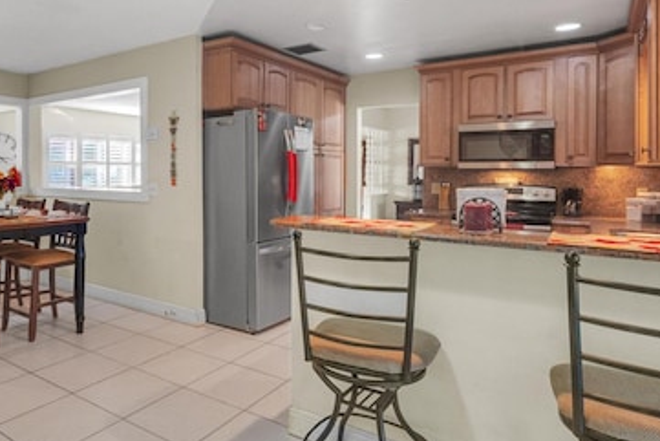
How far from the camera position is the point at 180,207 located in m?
3.92

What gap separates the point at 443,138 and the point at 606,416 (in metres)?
3.75

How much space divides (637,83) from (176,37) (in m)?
3.41

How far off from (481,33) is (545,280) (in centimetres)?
287

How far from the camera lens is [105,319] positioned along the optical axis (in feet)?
12.8

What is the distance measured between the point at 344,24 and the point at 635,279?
2675mm

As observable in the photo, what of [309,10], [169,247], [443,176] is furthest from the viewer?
[443,176]

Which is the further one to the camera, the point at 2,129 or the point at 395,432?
the point at 2,129

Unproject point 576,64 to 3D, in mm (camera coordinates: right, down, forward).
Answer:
(2054, -1373, 4529)

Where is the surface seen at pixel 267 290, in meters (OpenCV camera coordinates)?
(-0.54, 0.55, 3.94)

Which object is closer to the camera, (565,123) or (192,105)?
(192,105)

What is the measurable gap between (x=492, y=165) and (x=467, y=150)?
0.26 metres

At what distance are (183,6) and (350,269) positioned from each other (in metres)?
2.15

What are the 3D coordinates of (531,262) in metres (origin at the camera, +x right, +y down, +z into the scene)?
(0.69, 0.14, 1.95)

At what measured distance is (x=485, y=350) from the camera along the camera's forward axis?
6.70 ft

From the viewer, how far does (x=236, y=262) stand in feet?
12.5

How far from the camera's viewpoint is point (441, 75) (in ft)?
16.3

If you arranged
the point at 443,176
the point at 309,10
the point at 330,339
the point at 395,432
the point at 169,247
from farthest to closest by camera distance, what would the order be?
the point at 443,176 > the point at 169,247 > the point at 309,10 > the point at 395,432 > the point at 330,339

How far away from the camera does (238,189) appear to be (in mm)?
3746

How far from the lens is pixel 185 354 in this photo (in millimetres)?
3322

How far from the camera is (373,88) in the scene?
562cm

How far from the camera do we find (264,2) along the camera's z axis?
310 centimetres

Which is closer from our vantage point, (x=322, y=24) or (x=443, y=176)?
(x=322, y=24)
